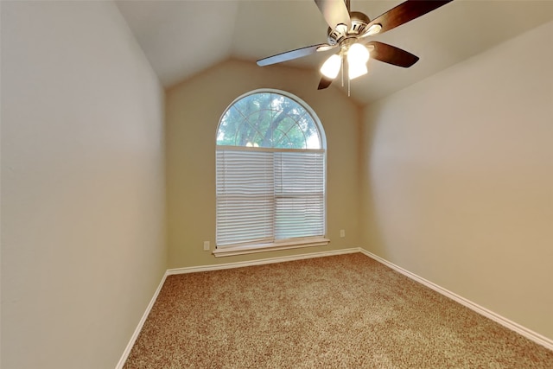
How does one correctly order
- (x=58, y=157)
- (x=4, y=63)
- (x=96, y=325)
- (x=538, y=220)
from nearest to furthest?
(x=4, y=63), (x=58, y=157), (x=96, y=325), (x=538, y=220)

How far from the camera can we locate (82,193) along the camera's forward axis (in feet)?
3.29

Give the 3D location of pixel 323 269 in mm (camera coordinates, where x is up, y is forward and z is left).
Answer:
(-1118, 2891, -622)

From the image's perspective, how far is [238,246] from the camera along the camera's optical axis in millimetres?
3014

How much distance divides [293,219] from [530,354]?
2430 millimetres

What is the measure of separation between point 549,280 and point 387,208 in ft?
5.07

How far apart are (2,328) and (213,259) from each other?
2333mm

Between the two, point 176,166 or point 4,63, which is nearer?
point 4,63

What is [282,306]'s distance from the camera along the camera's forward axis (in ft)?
6.80

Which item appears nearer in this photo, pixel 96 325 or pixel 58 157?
pixel 58 157

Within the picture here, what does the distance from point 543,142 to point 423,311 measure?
163 cm

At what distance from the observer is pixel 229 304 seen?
2.10 metres

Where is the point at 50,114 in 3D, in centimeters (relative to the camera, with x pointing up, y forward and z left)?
(26, 81, 83)

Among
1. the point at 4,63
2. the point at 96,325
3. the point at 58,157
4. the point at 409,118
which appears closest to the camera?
the point at 4,63

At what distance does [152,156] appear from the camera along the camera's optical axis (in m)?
2.10

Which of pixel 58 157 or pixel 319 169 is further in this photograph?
pixel 319 169

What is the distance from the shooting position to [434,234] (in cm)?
240

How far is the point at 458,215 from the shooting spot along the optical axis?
2.16 meters

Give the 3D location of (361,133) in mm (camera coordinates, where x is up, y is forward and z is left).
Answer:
(809, 3473, -1350)

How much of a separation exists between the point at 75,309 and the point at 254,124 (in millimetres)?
2658

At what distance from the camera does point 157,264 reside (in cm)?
231

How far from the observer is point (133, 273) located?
1.63 metres

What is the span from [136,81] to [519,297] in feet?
11.3
